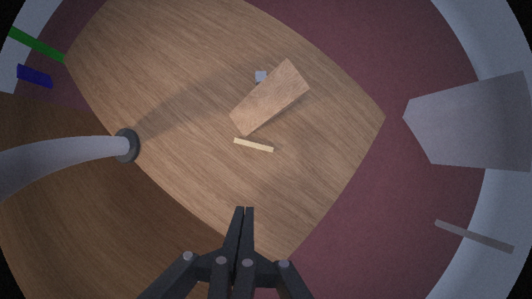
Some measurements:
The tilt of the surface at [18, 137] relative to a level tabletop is 90°.
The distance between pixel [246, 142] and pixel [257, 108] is 0.08 meters.
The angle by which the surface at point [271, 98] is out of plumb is 43°.
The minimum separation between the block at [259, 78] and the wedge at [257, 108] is 0.01 meters.
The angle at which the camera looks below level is 83°.
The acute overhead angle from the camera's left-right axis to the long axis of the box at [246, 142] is 15°.
